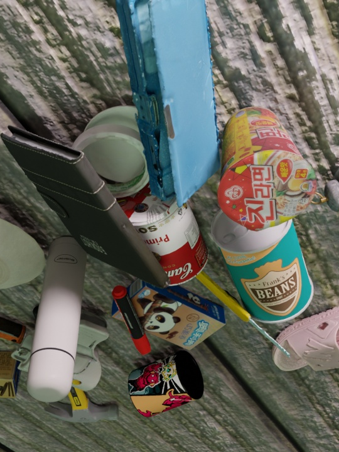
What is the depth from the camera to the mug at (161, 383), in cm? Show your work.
Edges: (130, 398), (200, 370)
True size across the view ≈ 12.7 cm
Size in the image = sqrt((200 - 130)^2 + (398 - 370)^2) = 75 px
Focal length ≈ 580 px
Distance from the camera = focal length * true size / size in the image = 580 * 12.7 / 75 = 98.2 cm
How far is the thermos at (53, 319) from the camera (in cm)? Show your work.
Edges: (71, 236), (46, 402)
True size across the view ≈ 20.7 cm
Size in the image = sqrt((71 - 46)^2 + (402 - 236)^2) = 168 px
Distance from the camera = focal length * true size / size in the image = 580 * 20.7 / 168 = 71.5 cm
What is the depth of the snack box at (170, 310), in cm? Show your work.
Edges: (127, 291), (225, 319)
True size across the view ≈ 15.4 cm
Size in the image = sqrt((225 - 127)^2 + (319 - 291)^2) = 102 px
Distance from the camera = focal length * true size / size in the image = 580 * 15.4 / 102 = 87.6 cm
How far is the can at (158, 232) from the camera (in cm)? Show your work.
Edges: (142, 187), (197, 274)
True size across the view ≈ 12.7 cm
Size in the image = sqrt((197 - 142)^2 + (274 - 187)^2) = 103 px
Distance from the camera = focal length * true size / size in the image = 580 * 12.7 / 103 = 71.5 cm
